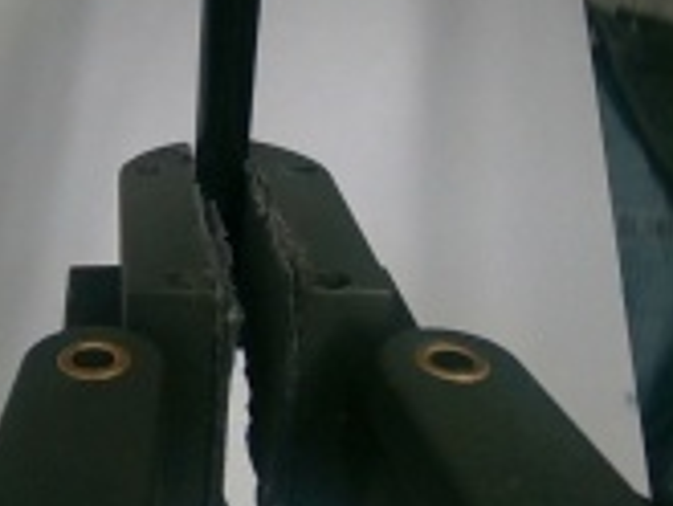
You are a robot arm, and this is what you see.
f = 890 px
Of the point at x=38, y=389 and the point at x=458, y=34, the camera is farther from the point at x=458, y=34.
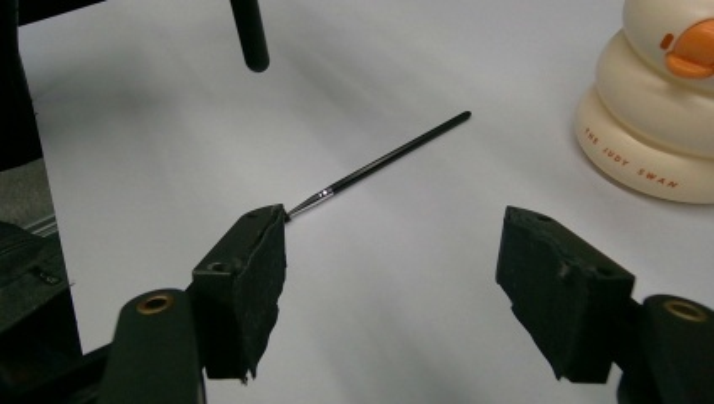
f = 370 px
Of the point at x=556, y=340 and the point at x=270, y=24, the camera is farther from the point at x=270, y=24.
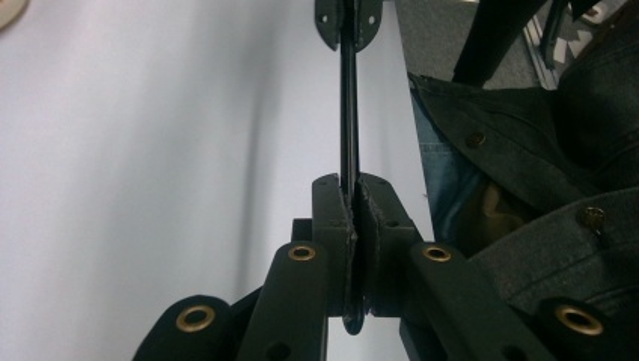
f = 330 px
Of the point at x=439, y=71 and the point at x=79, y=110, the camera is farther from the point at x=439, y=71.
